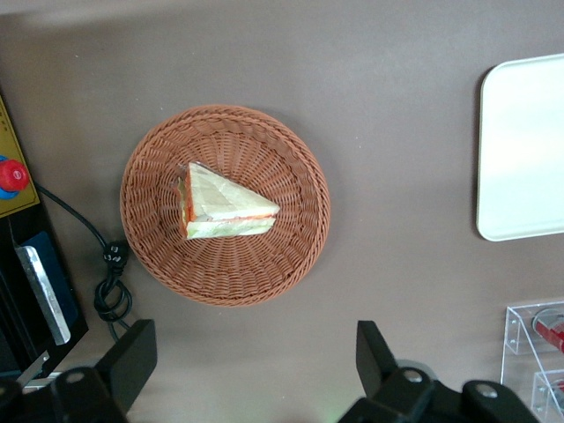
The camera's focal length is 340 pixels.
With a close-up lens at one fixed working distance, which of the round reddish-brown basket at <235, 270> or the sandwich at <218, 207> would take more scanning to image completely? The round reddish-brown basket
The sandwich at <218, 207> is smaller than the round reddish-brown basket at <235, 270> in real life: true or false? True
